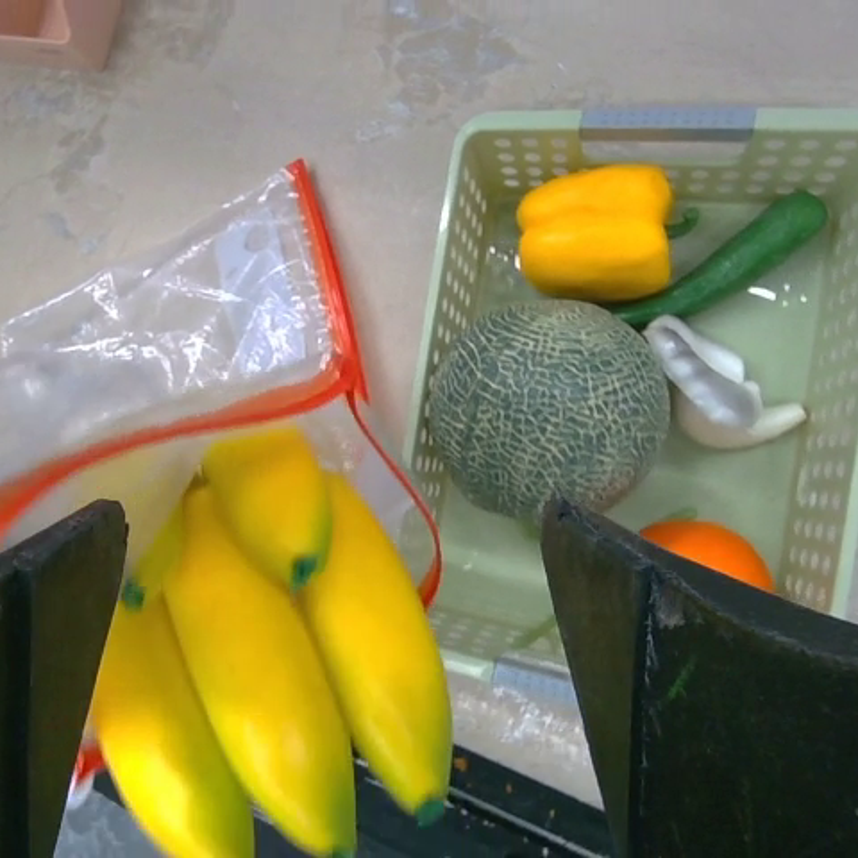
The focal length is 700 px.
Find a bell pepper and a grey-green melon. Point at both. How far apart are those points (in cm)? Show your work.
Bell pepper: at (594, 224), depth ~ 36.6 cm
Grey-green melon: at (549, 403), depth ~ 31.5 cm
Offset across the image ~ 10.4 cm
Depth offset = 36.6 - 31.5 = 5.1 cm
Distance = sqrt(offset across the image**2 + depth offset**2) = sqrt(10.4**2 + 5.1**2) = 11.6 cm
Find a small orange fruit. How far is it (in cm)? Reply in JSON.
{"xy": [708, 544], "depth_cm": 34.2}
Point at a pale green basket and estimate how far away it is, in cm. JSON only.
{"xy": [808, 329], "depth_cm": 38.5}
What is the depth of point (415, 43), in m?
0.480
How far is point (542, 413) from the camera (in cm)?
31.6
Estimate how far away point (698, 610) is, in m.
0.086
